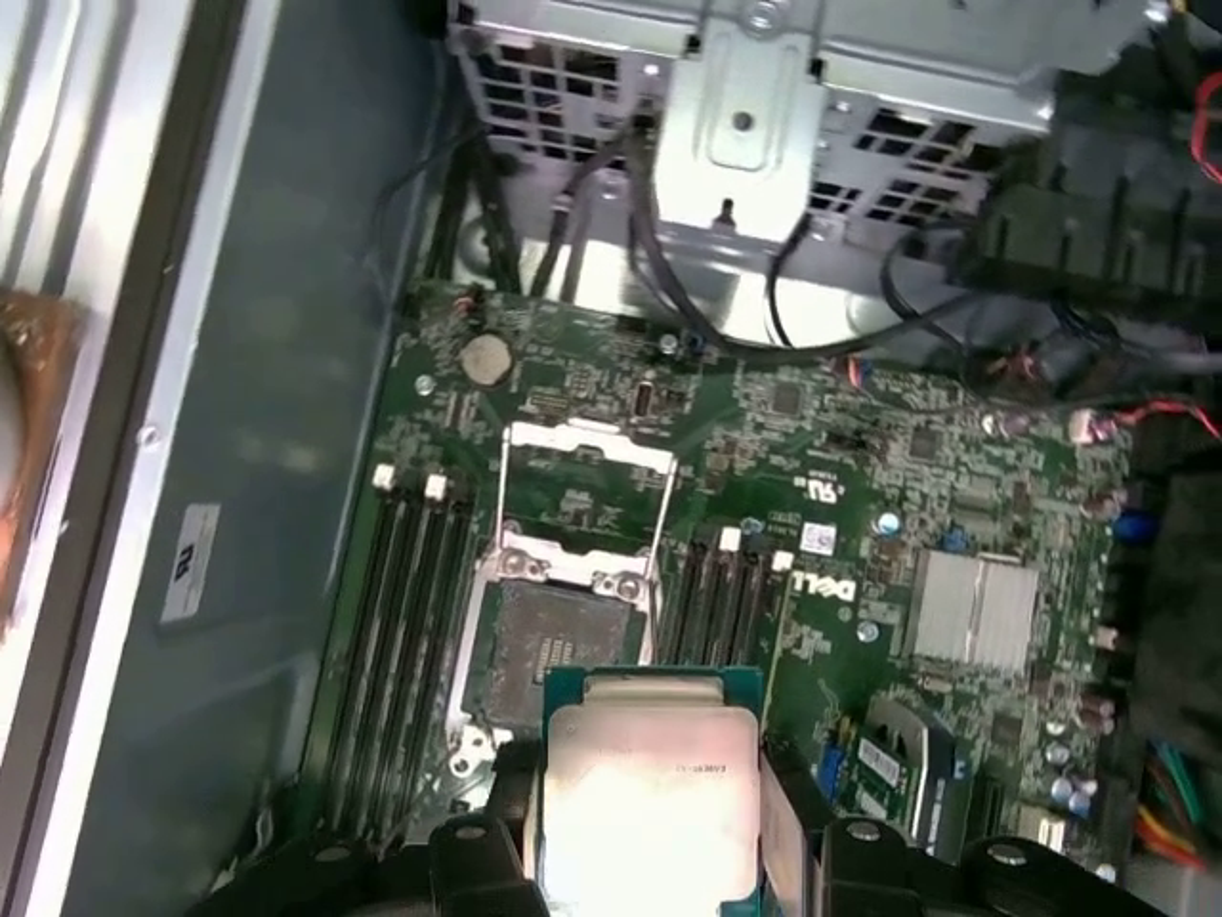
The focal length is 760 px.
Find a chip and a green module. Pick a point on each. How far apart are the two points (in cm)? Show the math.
Chip: at (548, 625), depth ≈ 30.0 cm
Green module: at (592, 491), depth ≈ 30.7 cm
Gap across the image ≈ 5.5 cm
Depth gap = 30.7 - 30.0 = 0.7 cm
Straight-line distance = √(gap across the image² + depth gap²) = √(5.5² + 0.7²) = 5.5 cm
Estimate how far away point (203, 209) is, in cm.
16.1
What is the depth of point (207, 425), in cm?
19.0
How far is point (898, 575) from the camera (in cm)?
30.3
